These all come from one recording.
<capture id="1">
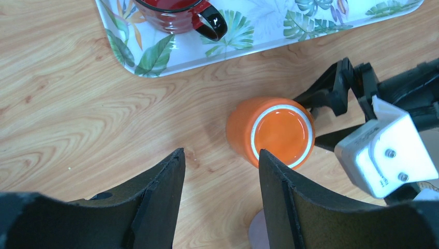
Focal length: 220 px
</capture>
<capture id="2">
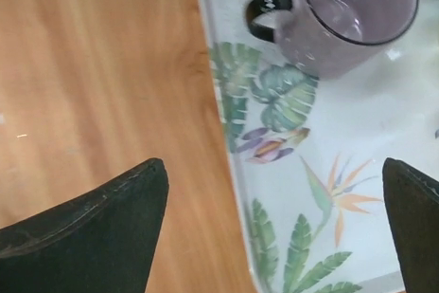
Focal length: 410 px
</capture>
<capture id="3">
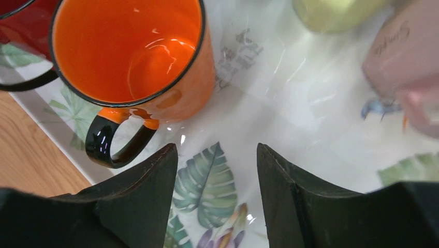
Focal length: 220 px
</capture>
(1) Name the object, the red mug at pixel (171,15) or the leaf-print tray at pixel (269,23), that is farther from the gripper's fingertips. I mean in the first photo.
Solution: the leaf-print tray
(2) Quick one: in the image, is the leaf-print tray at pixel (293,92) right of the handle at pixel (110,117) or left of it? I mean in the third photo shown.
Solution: right
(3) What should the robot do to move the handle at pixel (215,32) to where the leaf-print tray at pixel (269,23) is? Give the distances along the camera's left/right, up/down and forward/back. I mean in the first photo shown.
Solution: right: 69 mm / up: 46 mm / forward: 80 mm
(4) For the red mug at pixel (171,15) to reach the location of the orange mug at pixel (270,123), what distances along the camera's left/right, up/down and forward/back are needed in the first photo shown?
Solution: right: 96 mm / down: 97 mm / forward: 33 mm
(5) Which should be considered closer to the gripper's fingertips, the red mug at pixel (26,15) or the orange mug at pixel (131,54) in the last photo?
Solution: the orange mug
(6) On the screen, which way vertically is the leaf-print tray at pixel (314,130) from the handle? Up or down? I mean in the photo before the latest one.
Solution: down
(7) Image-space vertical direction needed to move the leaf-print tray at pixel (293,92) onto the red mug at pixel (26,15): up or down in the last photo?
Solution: up
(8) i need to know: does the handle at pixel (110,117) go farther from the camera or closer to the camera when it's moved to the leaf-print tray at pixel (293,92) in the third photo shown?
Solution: farther
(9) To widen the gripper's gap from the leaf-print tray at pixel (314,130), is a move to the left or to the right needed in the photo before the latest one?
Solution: left
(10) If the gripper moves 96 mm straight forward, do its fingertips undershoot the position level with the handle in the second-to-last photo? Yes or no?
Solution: yes
